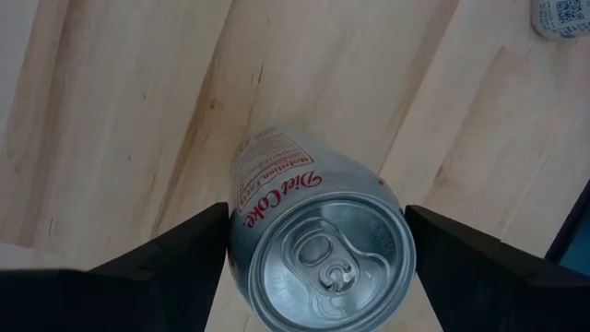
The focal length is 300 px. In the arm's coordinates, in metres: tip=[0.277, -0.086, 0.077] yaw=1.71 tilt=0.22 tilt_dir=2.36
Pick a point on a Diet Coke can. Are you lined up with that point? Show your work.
Diet Coke can: pixel (317, 244)
Where the gripper would land: (324, 220)
Error right in the picture ~ -0.007 m
Error up in the picture ~ 0.000 m
Picture right, in the arm's axes = (cos(yaw), sin(yaw)) = (cos(1.71), sin(1.71)) = (-0.139, 0.990)
Picture up, in the arm's axes = (-sin(yaw), cos(yaw)) = (-0.990, -0.139)
Move = error right * picture right + error up * picture up = -0.007 * (-0.139, 0.990) + 0.000 * (-0.990, -0.139) = (0.001, -0.007) m
New position = tip + move = (0.277, -0.086) + (0.001, -0.007) = (0.278, -0.093) m
Distance to move = sqrt(0.001**2 + (-0.007)**2) = 0.007 m
Lined up (within 0.02 m)? 0.007 < 0.02, so yes
